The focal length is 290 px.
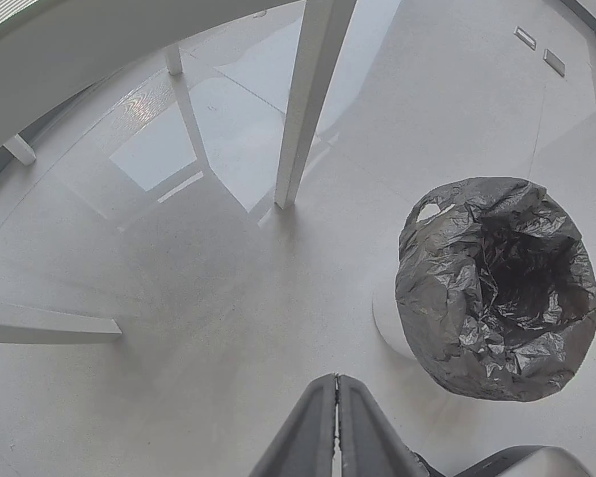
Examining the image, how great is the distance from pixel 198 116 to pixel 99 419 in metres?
0.522

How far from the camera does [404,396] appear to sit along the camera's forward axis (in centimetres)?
41.6

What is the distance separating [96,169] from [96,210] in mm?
78

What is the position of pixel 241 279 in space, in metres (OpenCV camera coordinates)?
(-0.085, 0.062, 0.438)

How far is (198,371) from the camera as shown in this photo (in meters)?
0.390

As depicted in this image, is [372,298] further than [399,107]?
No

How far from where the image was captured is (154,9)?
0.101m

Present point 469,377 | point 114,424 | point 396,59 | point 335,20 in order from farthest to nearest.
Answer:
point 396,59
point 114,424
point 469,377
point 335,20

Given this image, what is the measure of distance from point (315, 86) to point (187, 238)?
0.308 meters

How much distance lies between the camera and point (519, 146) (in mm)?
615

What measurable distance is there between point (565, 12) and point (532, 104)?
5.337 feet

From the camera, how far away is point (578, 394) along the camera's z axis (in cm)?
43.4

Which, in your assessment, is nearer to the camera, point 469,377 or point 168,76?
point 469,377

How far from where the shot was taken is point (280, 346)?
417mm

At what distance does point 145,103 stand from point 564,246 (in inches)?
27.70

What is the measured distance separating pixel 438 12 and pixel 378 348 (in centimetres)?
104.9

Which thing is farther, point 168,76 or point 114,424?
point 168,76

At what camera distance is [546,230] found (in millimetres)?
258

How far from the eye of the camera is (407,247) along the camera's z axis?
27.2cm

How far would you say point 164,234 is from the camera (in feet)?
1.441

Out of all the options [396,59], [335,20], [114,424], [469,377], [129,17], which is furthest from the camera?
[396,59]

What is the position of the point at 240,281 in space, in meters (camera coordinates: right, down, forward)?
(-0.086, 0.065, 0.436)

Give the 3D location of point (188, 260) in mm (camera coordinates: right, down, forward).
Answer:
(-165, 34, 434)
